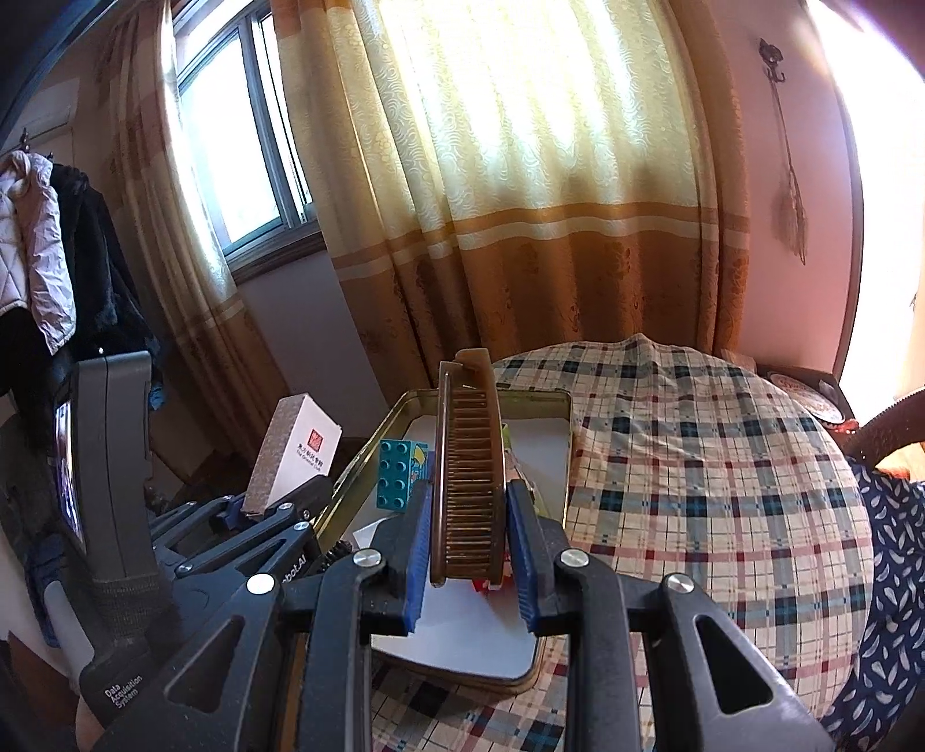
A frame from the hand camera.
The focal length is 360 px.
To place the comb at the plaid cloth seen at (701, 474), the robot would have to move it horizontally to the right in the image.
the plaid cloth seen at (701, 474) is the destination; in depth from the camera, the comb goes farther
